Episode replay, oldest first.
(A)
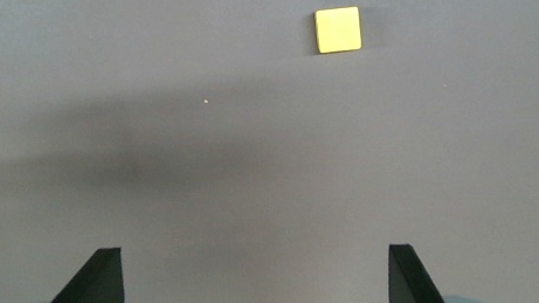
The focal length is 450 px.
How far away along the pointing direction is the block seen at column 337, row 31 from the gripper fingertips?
0.377 m
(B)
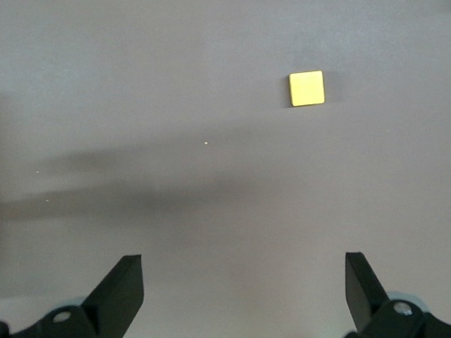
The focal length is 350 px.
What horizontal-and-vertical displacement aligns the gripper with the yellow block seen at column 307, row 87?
Right 0.076 m and up 0.088 m
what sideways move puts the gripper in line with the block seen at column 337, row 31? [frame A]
Right 0.074 m
